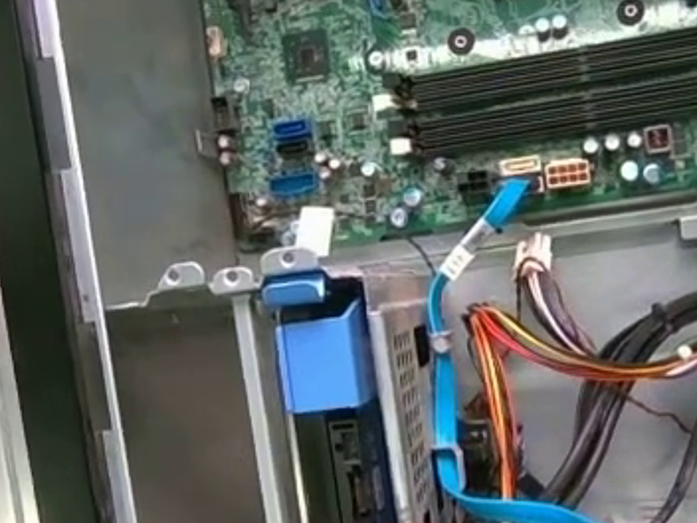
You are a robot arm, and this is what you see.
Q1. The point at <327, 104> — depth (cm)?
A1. 37.7 centimetres

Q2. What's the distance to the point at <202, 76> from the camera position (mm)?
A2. 390 millimetres

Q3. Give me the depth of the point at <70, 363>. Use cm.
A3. 23.3 centimetres

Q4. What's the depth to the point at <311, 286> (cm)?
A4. 22.5 centimetres

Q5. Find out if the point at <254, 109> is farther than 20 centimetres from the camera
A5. yes

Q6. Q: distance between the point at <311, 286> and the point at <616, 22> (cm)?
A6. 20.6 centimetres

